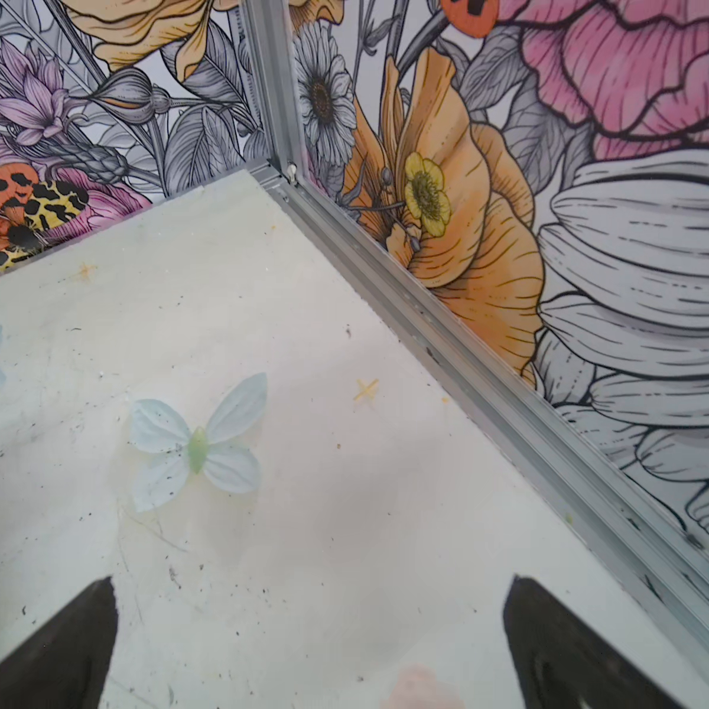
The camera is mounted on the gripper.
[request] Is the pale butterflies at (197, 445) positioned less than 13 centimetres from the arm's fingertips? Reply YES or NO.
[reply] NO
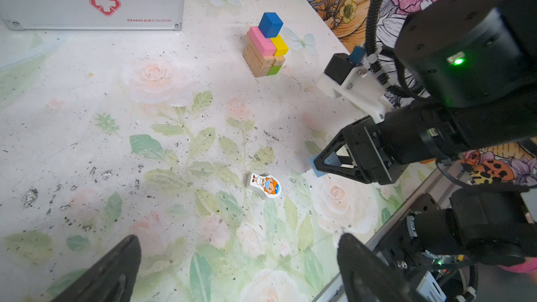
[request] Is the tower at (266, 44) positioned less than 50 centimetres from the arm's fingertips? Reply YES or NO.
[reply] YES
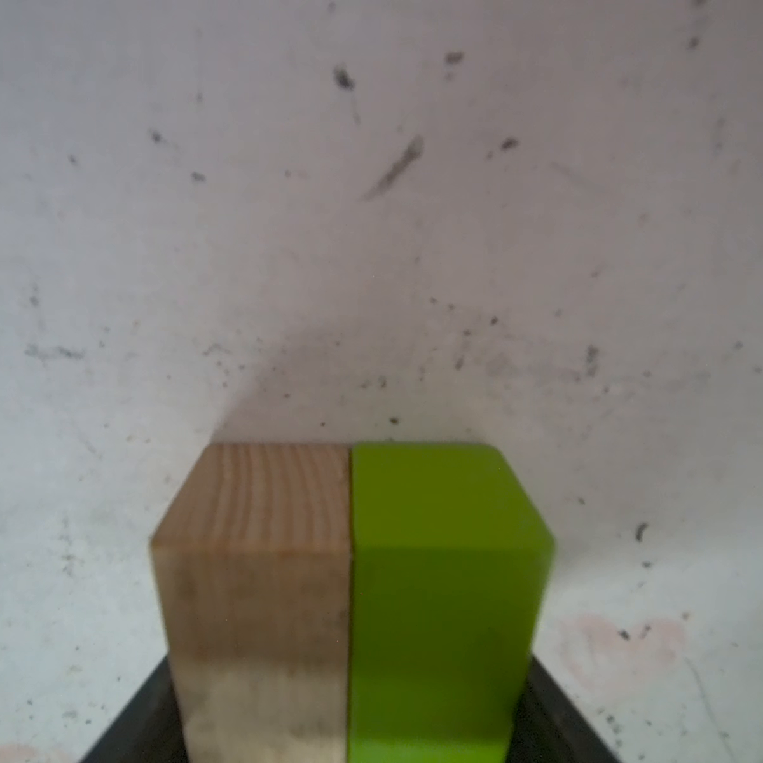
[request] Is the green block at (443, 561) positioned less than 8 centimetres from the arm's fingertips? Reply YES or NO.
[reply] YES
